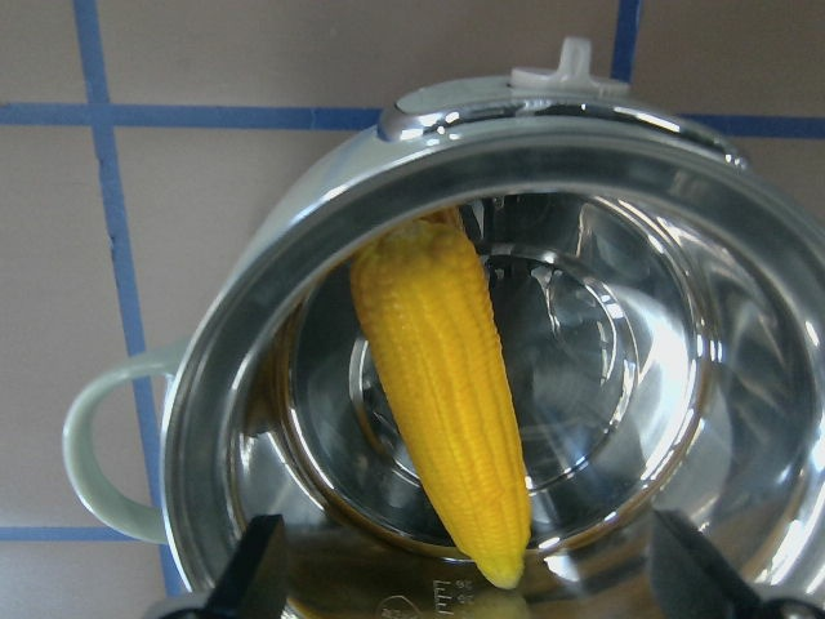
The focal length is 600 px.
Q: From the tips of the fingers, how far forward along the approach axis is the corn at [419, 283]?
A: Estimated 5.4 centimeters.
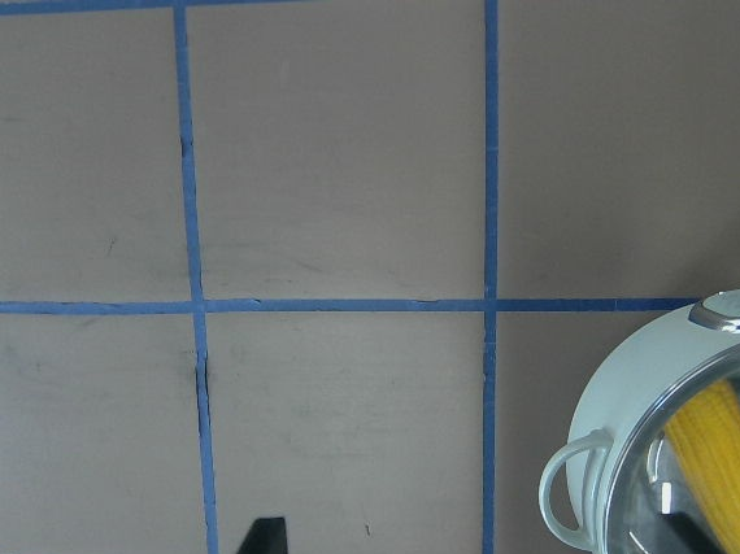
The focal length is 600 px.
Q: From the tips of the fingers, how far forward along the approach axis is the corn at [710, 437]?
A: Estimated 21.8 centimeters.
